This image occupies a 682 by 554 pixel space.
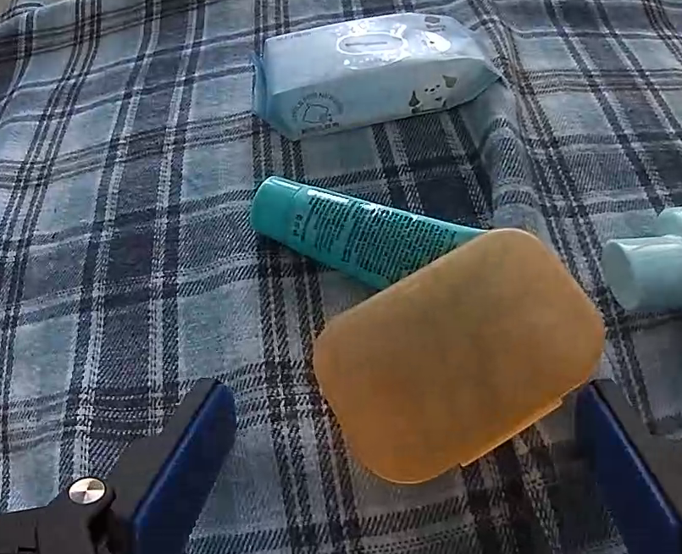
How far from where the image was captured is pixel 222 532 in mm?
109

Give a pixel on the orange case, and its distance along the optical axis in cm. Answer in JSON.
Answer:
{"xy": [457, 355], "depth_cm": 10.6}

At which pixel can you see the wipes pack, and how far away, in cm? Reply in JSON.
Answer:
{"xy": [367, 84], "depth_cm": 16.3}

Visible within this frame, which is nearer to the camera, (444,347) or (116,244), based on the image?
(444,347)

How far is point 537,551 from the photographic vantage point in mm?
98

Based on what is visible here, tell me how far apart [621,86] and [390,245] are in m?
0.134

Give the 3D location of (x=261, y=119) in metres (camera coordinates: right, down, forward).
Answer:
(-0.030, -0.057, 0.183)

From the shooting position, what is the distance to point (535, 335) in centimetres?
10.4

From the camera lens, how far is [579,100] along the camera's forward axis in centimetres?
17.9

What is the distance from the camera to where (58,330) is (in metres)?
0.142

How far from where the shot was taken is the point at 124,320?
0.143 meters

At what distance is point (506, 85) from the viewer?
172mm

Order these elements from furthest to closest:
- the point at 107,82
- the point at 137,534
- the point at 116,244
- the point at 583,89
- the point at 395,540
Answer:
the point at 107,82 → the point at 583,89 → the point at 116,244 → the point at 395,540 → the point at 137,534

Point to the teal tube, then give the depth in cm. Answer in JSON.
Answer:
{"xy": [354, 227], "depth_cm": 13.6}

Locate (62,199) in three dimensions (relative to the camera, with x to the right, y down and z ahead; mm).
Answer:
(-105, -27, 173)

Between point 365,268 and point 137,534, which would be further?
point 365,268

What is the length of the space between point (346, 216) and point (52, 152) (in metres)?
0.138

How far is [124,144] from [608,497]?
19.4 centimetres

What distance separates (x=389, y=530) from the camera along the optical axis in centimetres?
10.6

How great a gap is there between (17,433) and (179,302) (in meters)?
0.064
